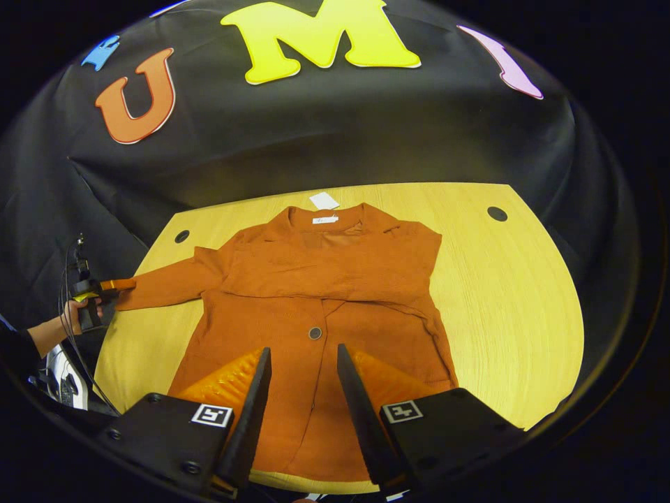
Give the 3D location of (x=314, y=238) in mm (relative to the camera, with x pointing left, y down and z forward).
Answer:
(42, -30, 463)

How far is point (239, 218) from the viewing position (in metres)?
0.566

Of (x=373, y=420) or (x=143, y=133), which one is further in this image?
(x=143, y=133)

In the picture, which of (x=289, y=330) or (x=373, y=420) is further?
(x=289, y=330)

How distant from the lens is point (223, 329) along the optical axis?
34.1 centimetres

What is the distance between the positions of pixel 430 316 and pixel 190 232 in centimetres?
64.6

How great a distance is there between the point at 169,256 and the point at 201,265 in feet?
0.532

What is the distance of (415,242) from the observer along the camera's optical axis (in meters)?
0.404

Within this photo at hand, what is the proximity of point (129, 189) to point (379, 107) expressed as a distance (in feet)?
2.654

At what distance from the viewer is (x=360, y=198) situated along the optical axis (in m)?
0.553

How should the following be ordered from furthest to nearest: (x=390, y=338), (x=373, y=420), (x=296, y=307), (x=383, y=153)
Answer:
(x=383, y=153), (x=296, y=307), (x=390, y=338), (x=373, y=420)

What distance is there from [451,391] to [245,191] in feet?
2.139

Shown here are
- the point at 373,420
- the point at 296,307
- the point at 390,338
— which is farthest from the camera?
the point at 296,307

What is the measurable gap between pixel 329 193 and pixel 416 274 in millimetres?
352

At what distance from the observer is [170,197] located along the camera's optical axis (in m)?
0.564

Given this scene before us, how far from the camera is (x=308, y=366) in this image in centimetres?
28.5

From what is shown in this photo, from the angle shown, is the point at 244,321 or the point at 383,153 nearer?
the point at 244,321

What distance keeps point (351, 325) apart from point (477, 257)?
0.292m

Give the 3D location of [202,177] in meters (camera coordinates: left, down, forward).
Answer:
(0.359, -0.242, 0.516)

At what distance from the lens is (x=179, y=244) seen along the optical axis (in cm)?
53.5

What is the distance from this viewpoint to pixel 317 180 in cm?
56.4

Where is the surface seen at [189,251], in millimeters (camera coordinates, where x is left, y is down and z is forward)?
(384, -3, 507)

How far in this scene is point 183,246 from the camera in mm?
525
